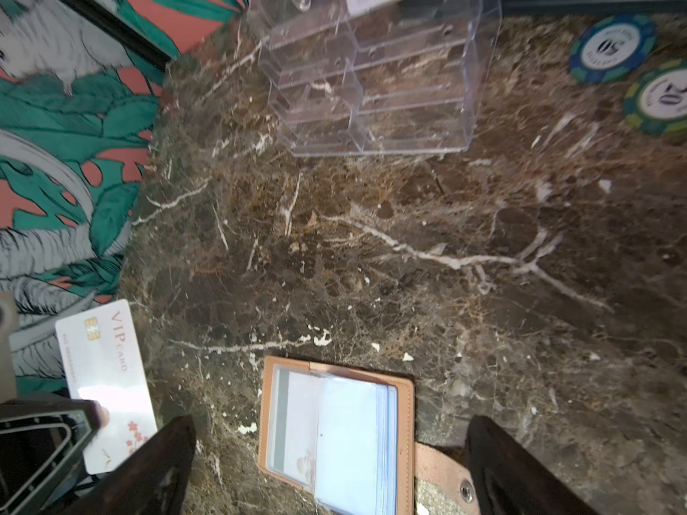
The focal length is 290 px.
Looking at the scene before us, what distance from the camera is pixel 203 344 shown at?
1.246ft

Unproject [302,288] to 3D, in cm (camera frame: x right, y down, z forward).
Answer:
(-4.4, 3.2, 30.2)

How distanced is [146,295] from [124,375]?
1.383 ft

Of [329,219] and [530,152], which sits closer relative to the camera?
[530,152]

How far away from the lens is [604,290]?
17.7 cm

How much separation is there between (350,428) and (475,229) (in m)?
0.176

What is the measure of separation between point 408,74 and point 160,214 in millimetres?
497

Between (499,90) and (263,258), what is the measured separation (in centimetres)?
27.1

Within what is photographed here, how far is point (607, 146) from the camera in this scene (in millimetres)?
190

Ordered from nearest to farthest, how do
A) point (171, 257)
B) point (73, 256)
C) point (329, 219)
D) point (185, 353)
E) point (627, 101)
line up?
point (627, 101) < point (329, 219) < point (185, 353) < point (171, 257) < point (73, 256)

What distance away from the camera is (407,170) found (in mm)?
262

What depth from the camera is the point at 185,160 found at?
50.9 cm

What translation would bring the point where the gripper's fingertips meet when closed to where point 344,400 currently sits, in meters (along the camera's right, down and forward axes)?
(0.007, 0.060, 0.149)

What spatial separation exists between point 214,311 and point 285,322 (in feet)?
0.440

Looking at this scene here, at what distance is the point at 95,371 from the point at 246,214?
253 mm

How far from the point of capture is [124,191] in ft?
2.044

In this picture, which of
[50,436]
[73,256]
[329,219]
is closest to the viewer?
[50,436]

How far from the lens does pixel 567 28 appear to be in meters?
0.216

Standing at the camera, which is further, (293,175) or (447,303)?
(293,175)

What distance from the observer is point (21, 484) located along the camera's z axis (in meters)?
0.152

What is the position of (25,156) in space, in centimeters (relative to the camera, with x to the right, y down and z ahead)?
(-57.3, -17.1, 49.3)

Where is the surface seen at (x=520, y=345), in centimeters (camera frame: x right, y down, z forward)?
(11.4, 5.4, 19.3)

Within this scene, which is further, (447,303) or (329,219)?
(329,219)

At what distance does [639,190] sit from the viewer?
17.8 centimetres

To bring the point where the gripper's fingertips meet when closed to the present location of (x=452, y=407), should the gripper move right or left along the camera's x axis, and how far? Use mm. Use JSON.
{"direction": "right", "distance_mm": 83}

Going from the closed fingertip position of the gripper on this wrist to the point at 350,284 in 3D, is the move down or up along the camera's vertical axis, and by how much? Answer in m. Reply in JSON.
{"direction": "up", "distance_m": 0.029}

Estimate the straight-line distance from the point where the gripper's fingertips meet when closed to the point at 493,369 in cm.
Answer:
15.1
